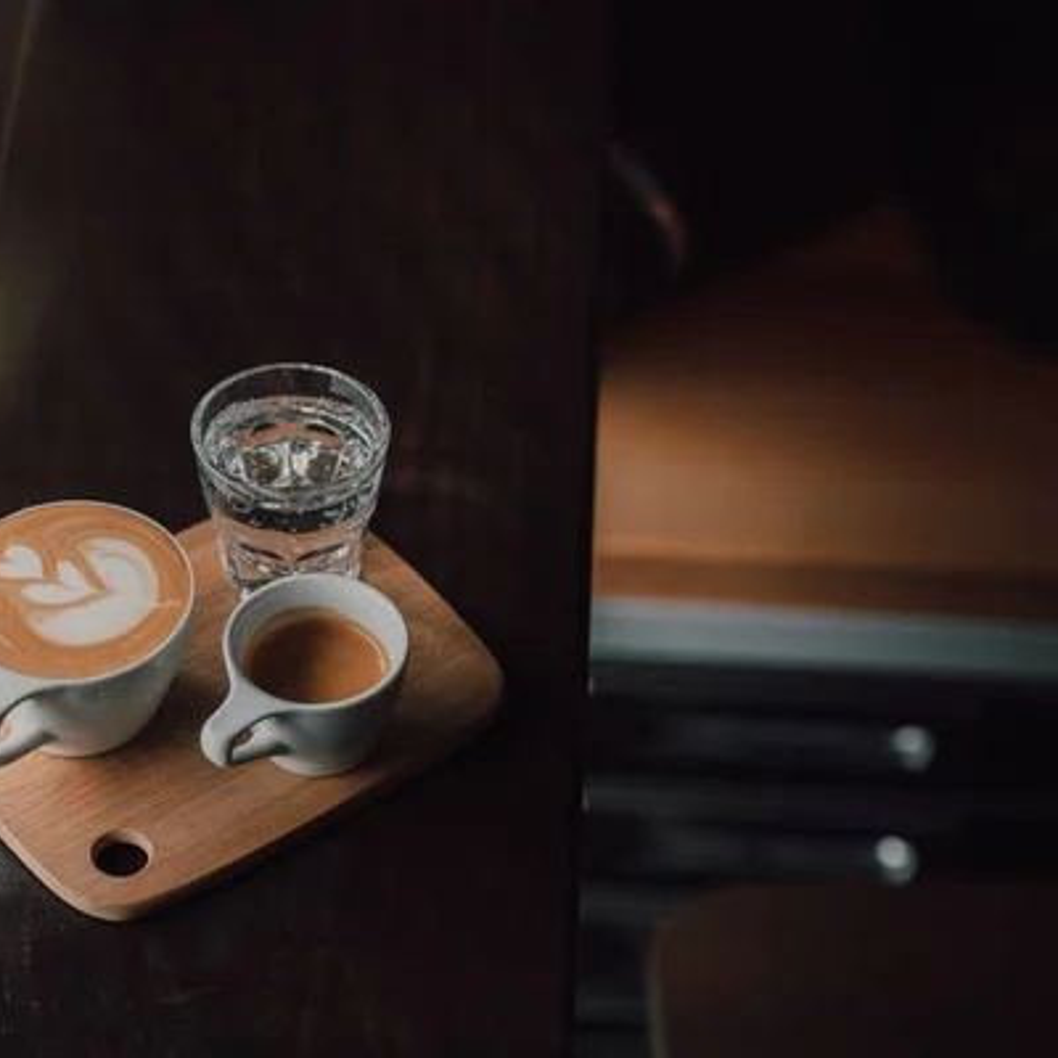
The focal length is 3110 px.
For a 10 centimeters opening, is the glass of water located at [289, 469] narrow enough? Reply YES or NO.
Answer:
YES
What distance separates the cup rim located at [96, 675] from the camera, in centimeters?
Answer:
116.7 centimeters
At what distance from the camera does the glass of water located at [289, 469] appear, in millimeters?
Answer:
1320 millimeters
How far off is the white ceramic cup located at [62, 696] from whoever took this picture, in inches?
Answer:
45.9 inches
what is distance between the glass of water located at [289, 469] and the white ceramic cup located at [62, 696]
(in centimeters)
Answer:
19.8 centimeters
